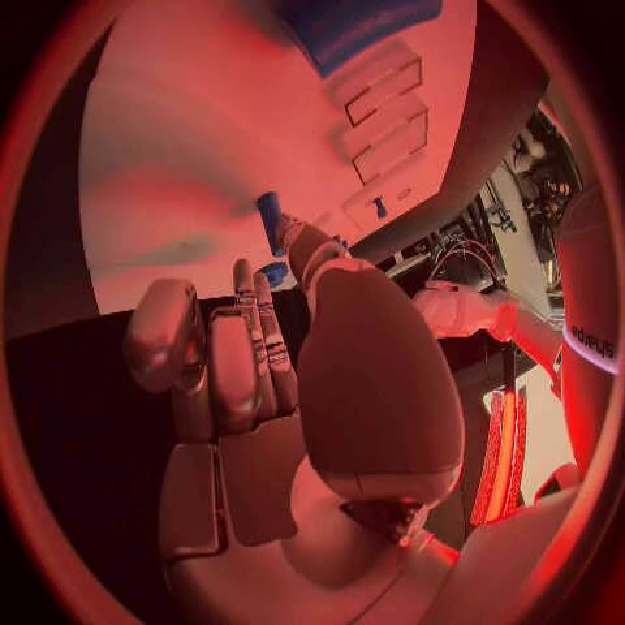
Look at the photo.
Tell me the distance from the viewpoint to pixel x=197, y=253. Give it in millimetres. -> about 151 mm
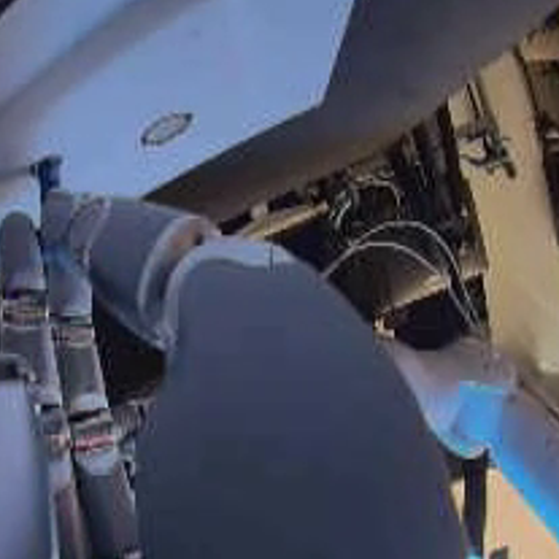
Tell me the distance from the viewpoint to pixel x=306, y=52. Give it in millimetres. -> about 159 mm
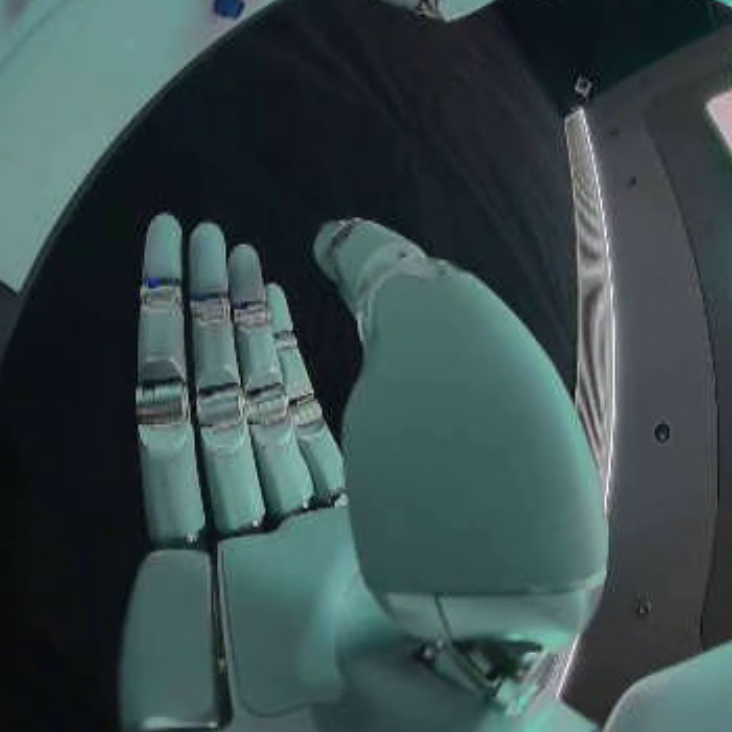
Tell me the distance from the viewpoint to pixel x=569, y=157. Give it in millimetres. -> about 1734 mm
